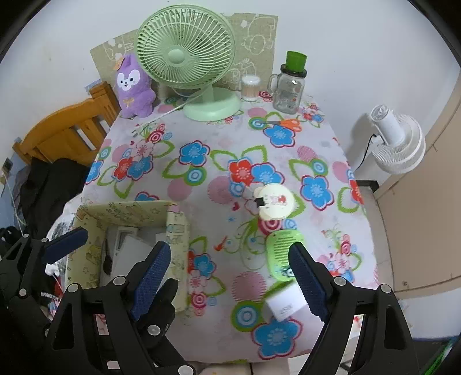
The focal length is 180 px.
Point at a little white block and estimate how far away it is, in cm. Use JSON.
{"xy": [284, 306], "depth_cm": 22.4}
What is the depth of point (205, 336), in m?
0.224
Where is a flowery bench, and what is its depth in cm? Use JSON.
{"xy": [202, 138], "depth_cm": 41.8}
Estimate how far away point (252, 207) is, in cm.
33.0
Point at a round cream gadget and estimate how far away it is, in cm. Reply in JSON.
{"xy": [275, 203], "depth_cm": 32.2}
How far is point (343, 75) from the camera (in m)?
0.425
